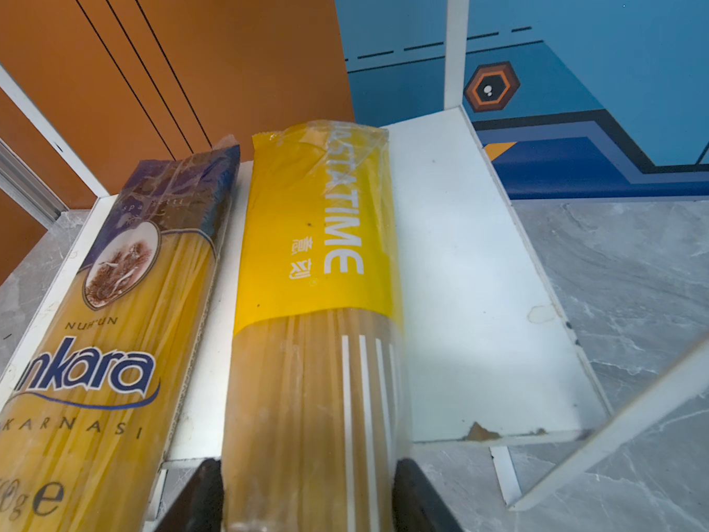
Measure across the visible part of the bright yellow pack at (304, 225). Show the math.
Physical size ≈ 7.2 cm
Opposite edges: (245, 230), (394, 219)
Size in the image = sqrt((394 - 245)^2 + (230 - 219)^2) = 149 px
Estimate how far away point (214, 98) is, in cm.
41.9
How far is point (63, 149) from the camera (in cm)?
26.3
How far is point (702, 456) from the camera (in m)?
0.227
